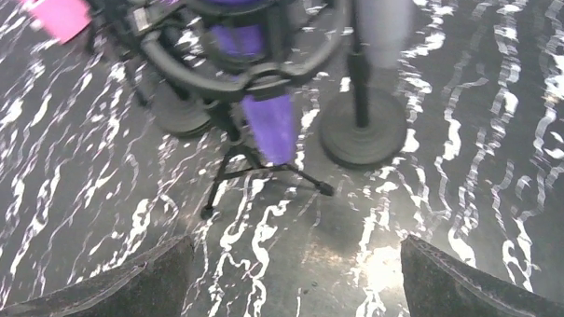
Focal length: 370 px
Measured only along the gripper's pointing direction, how far away from the fingertips is the round-base stand at (352,146)? (Unit: cm) Tell me briefly.
Answer:
24.4 cm or so.
Must the end effector translate rightward to align with the round-base stand at (352,146)?
Answer:
Yep
